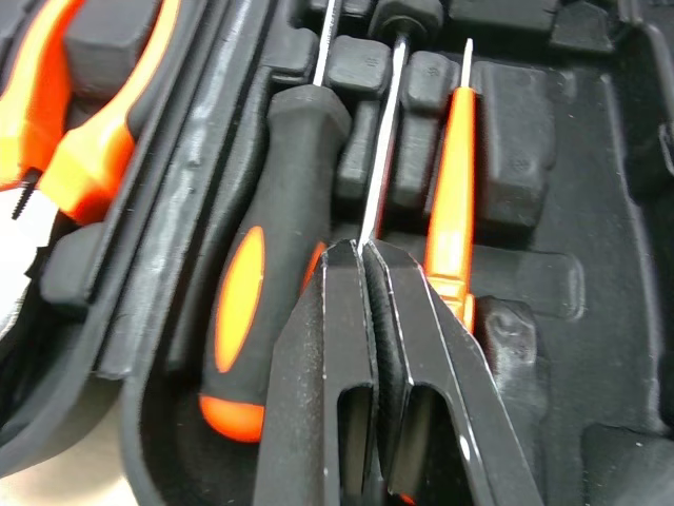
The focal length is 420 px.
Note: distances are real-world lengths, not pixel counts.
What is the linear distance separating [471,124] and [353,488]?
0.328 feet

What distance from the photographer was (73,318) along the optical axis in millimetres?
106

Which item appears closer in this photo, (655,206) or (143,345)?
(143,345)

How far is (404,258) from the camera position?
0.086 m

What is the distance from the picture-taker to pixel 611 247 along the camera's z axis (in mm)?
126

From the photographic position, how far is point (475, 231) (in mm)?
118

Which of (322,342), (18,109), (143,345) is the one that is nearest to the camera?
(322,342)

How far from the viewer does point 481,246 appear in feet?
0.410

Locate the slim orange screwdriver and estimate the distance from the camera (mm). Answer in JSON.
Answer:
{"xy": [448, 200], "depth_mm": 110}

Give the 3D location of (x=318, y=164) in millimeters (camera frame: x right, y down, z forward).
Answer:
(-5, -23, 111)

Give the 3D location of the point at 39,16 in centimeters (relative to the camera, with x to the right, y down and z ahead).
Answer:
(-9.3, -7.4, 12.9)

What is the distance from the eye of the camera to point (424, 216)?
0.387 ft

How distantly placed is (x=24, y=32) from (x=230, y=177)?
8.6 centimetres

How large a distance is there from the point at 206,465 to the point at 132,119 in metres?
0.091

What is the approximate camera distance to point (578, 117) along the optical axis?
0.474 feet

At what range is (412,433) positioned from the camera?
6.0 centimetres

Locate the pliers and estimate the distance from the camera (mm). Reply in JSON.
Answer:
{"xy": [63, 95], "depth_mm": 131}

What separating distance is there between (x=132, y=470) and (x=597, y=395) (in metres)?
0.115

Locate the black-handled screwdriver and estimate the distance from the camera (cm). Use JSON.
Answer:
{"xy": [268, 264], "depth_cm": 9.6}

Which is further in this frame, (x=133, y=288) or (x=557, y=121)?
(x=557, y=121)

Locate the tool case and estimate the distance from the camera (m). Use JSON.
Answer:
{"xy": [590, 210], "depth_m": 0.131}
